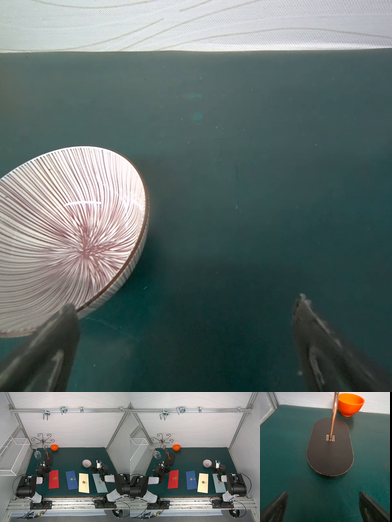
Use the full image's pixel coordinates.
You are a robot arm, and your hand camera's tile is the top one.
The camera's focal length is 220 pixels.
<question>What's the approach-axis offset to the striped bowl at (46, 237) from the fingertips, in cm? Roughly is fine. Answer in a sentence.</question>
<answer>Ignoring sideways offset, the striped bowl at (46, 237) is ahead of the fingertips along the gripper's pointing direction by 8 centimetres.</answer>
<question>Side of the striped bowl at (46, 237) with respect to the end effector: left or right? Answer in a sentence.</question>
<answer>In this image, the striped bowl at (46, 237) sits on the gripper's left.</answer>
